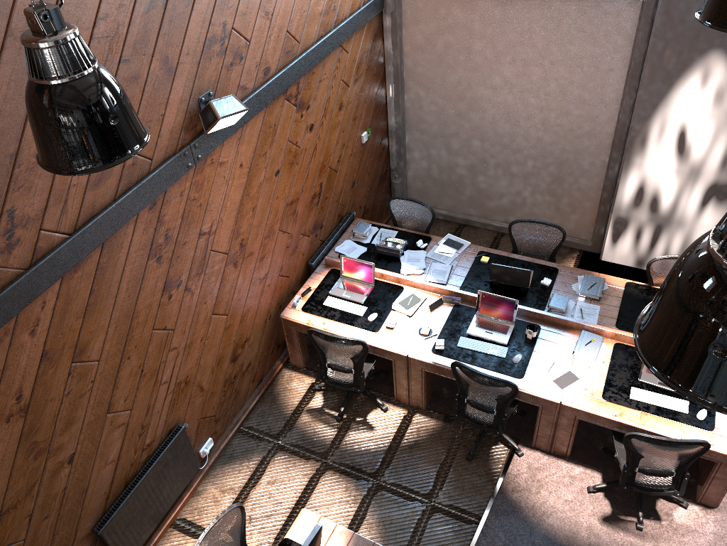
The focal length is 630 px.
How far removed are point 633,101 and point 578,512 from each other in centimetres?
402

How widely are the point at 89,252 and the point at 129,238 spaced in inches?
15.1

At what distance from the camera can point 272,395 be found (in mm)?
6416

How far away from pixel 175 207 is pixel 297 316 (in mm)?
1970

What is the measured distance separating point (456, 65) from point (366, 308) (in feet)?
9.75

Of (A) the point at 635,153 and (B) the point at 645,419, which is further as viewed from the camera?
(A) the point at 635,153

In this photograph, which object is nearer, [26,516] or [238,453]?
[26,516]

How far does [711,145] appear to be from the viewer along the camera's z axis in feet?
19.9

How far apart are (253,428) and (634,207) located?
15.2ft

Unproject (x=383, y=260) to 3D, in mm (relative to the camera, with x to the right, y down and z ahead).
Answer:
(216, -133, 6729)

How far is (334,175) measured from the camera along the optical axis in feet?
22.4

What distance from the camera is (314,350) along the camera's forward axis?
683 centimetres

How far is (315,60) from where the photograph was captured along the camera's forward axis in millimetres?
5803

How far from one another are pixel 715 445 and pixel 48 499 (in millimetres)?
4820

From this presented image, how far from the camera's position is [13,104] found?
3.27m

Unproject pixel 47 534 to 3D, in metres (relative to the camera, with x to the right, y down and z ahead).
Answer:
(-2.12, 1.75, 4.22)

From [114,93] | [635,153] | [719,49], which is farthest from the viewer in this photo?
[635,153]

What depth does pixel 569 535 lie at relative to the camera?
5.11 m

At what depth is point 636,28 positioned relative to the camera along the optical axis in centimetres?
600

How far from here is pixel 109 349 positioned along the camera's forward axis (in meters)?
4.34

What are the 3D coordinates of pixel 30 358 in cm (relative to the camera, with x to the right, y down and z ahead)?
(-199, 51, 375)

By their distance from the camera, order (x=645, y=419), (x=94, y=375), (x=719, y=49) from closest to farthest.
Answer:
(x=94, y=375) → (x=645, y=419) → (x=719, y=49)

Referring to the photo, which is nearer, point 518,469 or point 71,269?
point 71,269
